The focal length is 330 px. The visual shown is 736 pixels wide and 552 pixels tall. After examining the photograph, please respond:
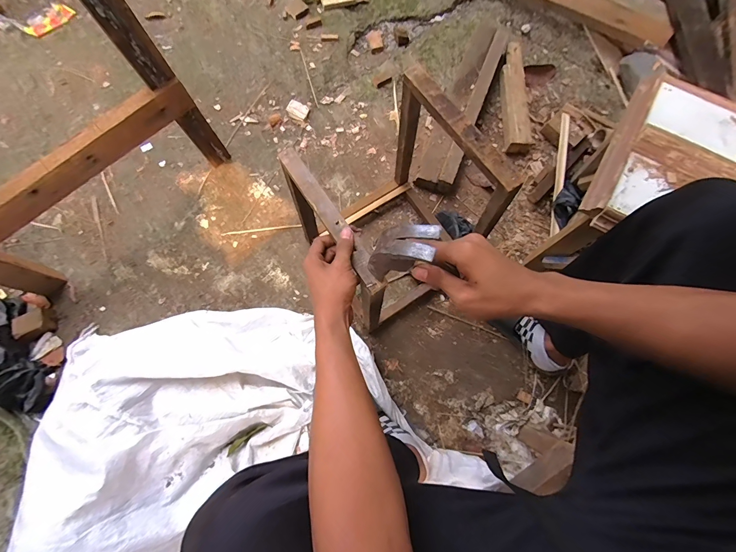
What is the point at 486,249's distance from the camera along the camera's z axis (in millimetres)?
334

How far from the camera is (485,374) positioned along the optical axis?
77.8 cm

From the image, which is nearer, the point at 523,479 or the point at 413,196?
the point at 523,479

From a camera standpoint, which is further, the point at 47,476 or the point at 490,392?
the point at 490,392

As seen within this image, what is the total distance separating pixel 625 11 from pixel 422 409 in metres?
1.235

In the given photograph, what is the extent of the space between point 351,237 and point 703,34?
1.203 m

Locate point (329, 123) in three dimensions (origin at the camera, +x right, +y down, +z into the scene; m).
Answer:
(-0.109, -0.435, 0.952)

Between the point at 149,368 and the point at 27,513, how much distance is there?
9.75 inches

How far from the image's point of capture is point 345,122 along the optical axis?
37.32 inches

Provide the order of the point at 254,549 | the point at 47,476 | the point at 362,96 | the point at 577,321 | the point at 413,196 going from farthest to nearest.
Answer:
1. the point at 362,96
2. the point at 413,196
3. the point at 47,476
4. the point at 577,321
5. the point at 254,549

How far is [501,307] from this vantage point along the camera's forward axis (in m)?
0.330

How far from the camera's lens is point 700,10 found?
2.814 feet

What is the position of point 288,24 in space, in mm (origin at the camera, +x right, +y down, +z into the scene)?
(-249, -790, 1044)

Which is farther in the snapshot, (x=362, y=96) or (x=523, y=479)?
(x=362, y=96)

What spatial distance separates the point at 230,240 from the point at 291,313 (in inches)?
10.18

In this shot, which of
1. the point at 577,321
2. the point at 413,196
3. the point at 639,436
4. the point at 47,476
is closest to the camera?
the point at 577,321

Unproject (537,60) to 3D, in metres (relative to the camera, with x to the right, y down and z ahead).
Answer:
(0.514, -0.654, 1.011)

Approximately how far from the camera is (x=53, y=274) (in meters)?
0.814

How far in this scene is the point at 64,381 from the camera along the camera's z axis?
2.396 ft

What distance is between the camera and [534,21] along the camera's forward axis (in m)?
1.032

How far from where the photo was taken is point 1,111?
98.4 centimetres

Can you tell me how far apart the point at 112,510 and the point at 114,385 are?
198 millimetres

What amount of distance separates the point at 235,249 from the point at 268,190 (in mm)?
182
